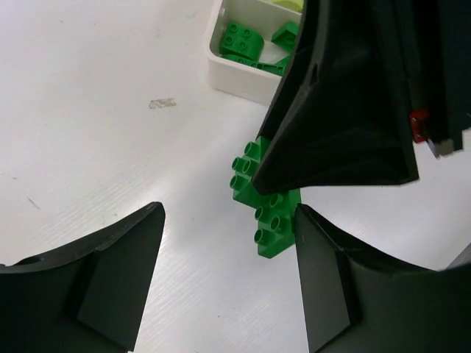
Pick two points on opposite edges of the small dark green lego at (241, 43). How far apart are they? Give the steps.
True size ≈ 3.3 cm
Edge pixels: (238, 55), (246, 27)
Apparent size = sqrt((246 - 238)^2 + (55 - 27)^2) = 29 px
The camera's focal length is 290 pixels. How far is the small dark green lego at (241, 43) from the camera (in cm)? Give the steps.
Depth = focal length * true size / apparent size = 290 * 3.3 / 29 = 33.0 cm
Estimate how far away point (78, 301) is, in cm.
7.4
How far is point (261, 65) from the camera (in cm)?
31.0
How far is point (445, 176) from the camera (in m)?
0.380
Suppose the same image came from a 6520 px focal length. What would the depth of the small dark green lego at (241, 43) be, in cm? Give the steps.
Depth = focal length * true size / apparent size = 6520 * 3.3 / 29 = 741.9 cm
